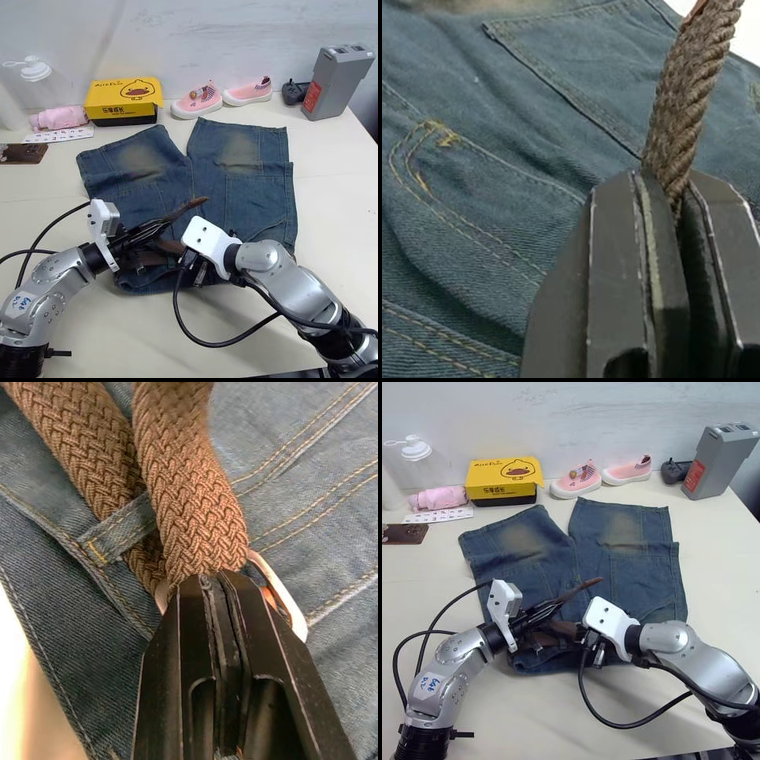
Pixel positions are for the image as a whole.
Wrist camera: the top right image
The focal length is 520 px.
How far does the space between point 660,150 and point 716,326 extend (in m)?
0.037

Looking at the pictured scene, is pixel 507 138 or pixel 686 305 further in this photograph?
pixel 507 138

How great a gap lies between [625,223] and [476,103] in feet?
0.678

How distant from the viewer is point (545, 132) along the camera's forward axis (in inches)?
10.19

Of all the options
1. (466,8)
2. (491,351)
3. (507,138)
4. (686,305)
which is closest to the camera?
(686,305)

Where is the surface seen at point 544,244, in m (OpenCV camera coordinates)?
(-0.010, 0.021, 0.202)

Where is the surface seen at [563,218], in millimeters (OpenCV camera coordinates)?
(-3, 12, 215)

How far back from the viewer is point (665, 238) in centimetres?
7.0

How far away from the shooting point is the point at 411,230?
19.7 centimetres

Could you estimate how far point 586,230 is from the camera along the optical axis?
7.2 centimetres

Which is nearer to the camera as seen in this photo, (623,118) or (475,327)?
(475,327)

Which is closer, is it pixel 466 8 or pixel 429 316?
pixel 429 316

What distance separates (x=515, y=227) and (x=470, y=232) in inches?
0.67

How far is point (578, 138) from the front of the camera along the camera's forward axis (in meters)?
0.264

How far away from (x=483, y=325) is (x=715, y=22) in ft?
0.405

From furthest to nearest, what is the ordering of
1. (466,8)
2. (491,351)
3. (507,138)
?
(466,8) > (507,138) > (491,351)

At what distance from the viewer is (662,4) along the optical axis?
1.392 feet

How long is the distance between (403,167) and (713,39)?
0.160 metres

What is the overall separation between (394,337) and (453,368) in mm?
21

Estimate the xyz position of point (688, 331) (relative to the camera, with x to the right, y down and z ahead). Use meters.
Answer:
(0.014, 0.017, 0.062)

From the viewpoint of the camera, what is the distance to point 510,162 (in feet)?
0.774

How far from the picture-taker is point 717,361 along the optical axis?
2.35 inches

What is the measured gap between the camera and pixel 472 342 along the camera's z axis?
0.559 ft
